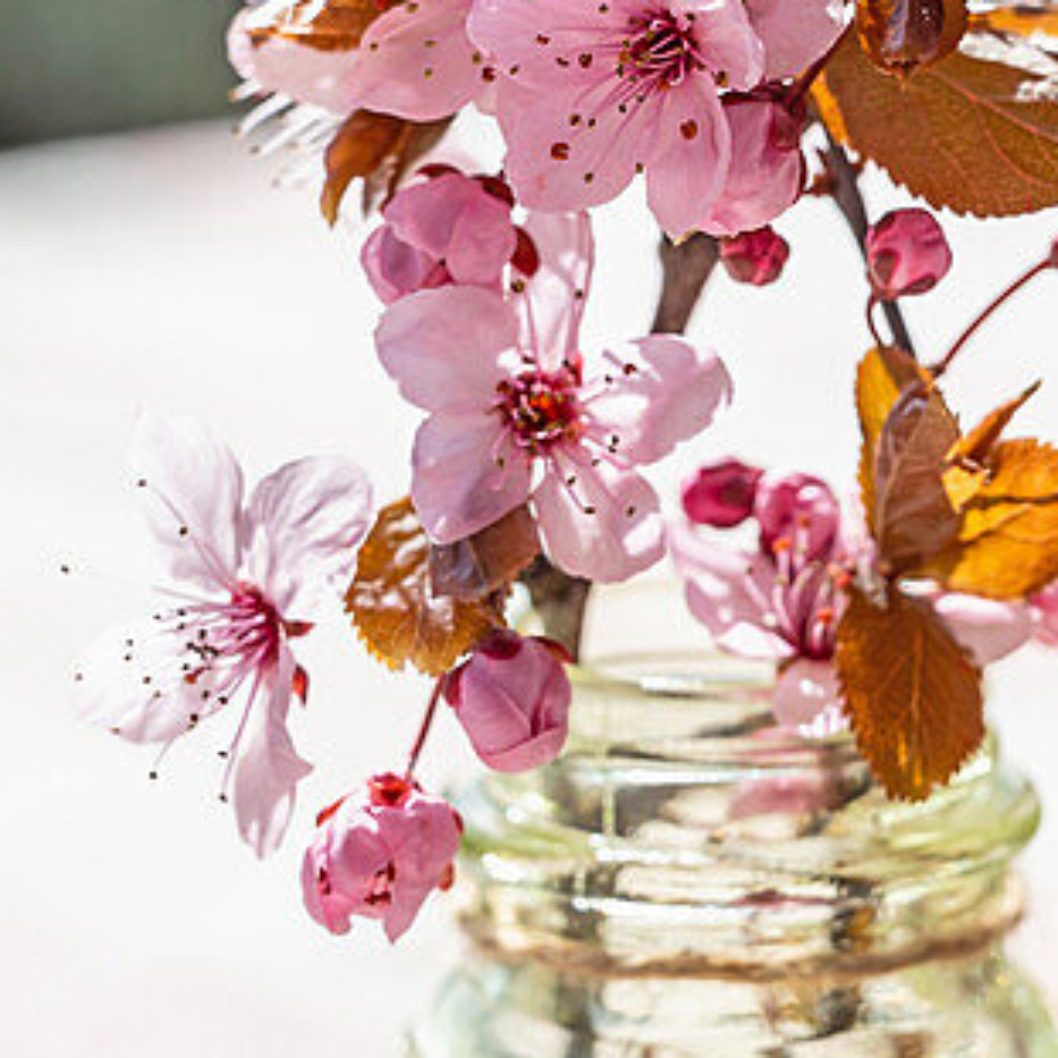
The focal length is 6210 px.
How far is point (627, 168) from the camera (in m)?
0.412
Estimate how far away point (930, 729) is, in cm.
43.8
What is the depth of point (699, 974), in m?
0.461
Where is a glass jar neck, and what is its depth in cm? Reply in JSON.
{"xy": [729, 838], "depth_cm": 45.8}
